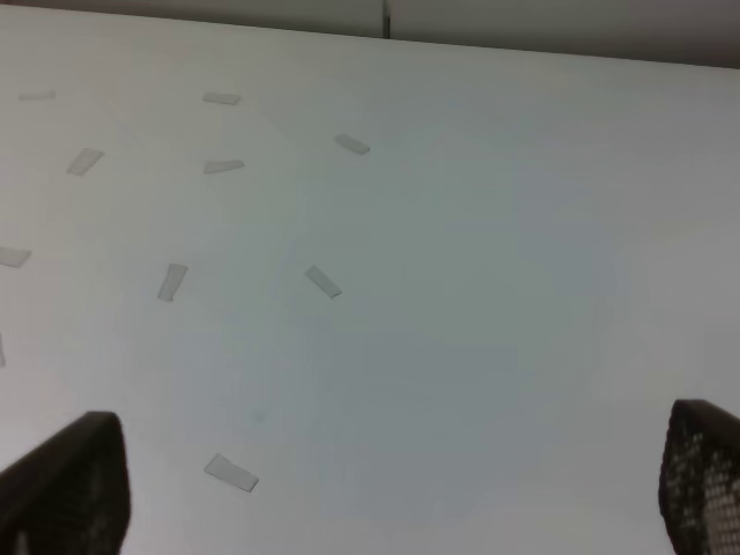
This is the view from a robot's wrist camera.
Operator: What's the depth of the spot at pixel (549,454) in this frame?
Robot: Depth: 391 mm.
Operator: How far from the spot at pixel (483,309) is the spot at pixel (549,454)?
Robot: Approximately 109 mm.
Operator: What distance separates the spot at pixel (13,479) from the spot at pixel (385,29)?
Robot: Just about 665 mm.
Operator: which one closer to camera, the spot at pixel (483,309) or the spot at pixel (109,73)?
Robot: The spot at pixel (483,309), it seems.
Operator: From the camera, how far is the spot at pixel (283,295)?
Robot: 473 mm, roughly.
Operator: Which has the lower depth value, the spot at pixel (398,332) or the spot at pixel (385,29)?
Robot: The spot at pixel (398,332).
